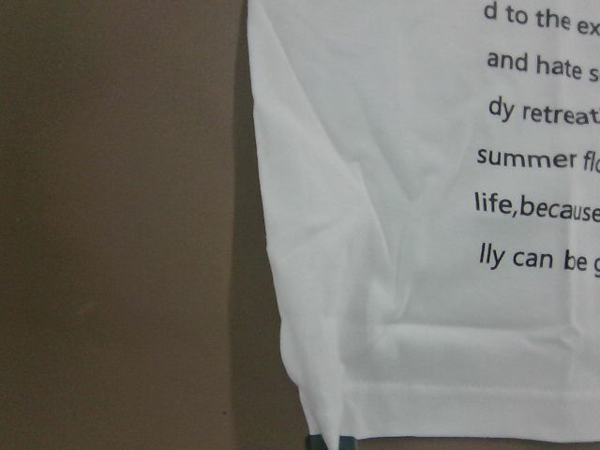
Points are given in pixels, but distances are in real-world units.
what is distance between pixel (533, 340) and pixel (7, 404)
A rough figure will do. Tell me briefly.
Estimated: 22 cm.

Can you tell how far pixel (352, 143) is from the camera? A rough figure will do. Answer in a sentence.
It's about 19 cm away.

please estimate depth for pixel (400, 66)
A rough figure will do. Tell me briefly.
Maybe 19 cm.

